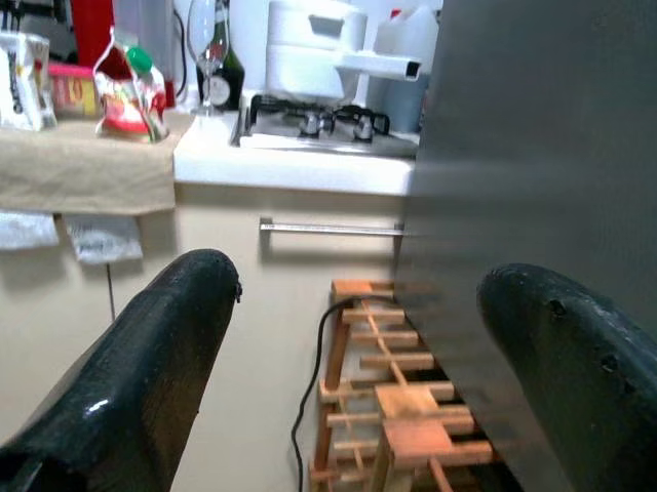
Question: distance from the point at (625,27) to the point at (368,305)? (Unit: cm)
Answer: Approximately 44.6 centimetres

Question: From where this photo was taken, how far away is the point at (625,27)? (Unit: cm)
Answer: Approximately 25.2 centimetres

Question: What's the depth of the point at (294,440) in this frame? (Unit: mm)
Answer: Approximately 700 millimetres

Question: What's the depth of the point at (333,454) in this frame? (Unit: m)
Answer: Approximately 0.698 metres

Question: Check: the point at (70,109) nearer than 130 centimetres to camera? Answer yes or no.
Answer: Yes

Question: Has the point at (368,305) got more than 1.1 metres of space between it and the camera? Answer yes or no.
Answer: No

